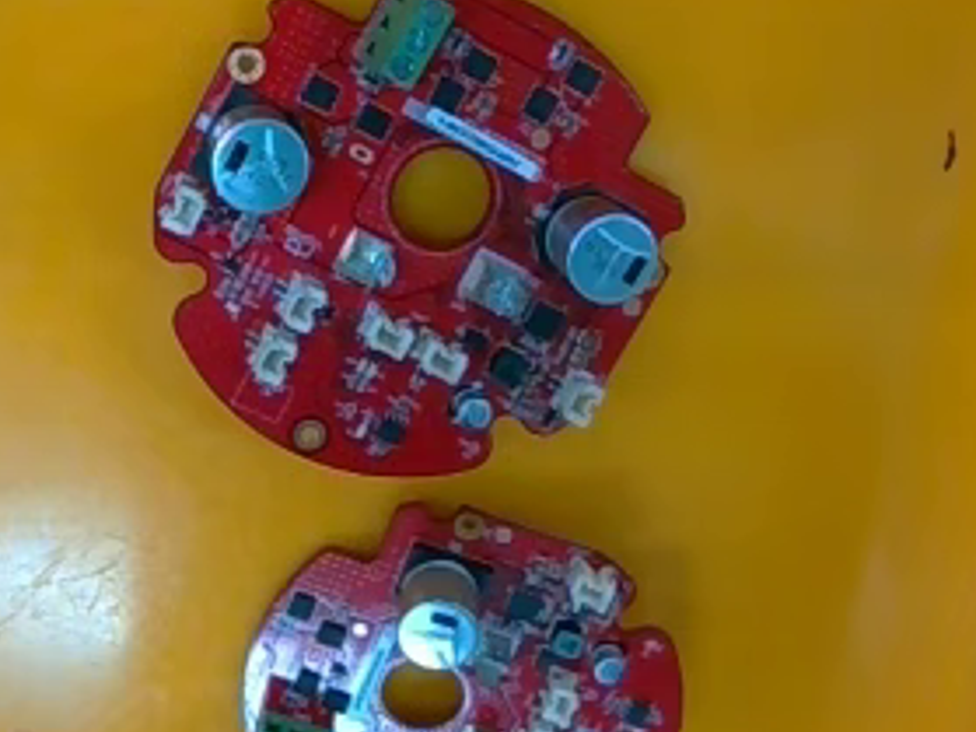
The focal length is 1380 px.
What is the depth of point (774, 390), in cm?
27.4
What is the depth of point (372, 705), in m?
0.290
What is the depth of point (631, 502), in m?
0.283
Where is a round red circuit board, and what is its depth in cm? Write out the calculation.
Location: (323, 316)
Edge pixels: (302, 449), (524, 4)
Apparent size = sqrt((524 - 302)^2 + (449 - 4)^2) = 497 px
True size: about 9.0 cm
Distance from the camera = focal length * true size / apparent size = 1380 * 9.0 / 497 = 25.0 cm
